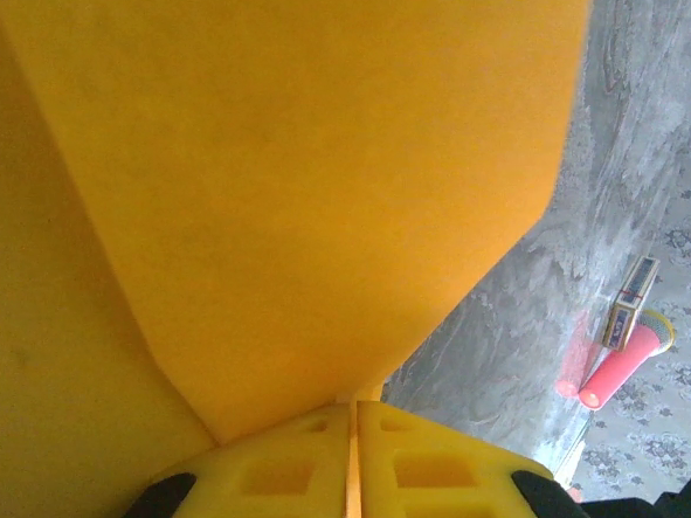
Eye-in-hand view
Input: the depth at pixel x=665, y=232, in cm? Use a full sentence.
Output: From where the picture was taken, pixel x=665, y=232 is about 58.3 cm away.
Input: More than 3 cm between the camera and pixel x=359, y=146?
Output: yes
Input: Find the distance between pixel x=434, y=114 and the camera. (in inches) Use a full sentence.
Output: Measured from the camera, pixel x=434, y=114 is 3.5 in away.
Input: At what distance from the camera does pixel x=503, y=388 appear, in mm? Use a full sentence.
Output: Pixel x=503, y=388 is at a depth of 202 mm.
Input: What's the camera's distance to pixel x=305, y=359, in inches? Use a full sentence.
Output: The estimated depth of pixel x=305, y=359 from the camera is 3.3 in.
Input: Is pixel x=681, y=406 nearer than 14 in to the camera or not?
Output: no
